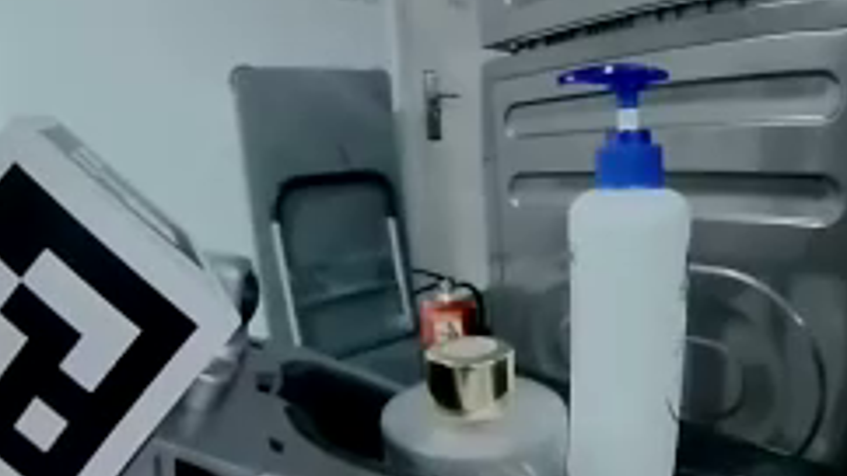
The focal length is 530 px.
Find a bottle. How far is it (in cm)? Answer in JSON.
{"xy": [624, 225], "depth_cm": 20.0}
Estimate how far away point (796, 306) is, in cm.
45.3
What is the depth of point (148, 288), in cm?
9.7
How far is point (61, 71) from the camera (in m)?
1.404
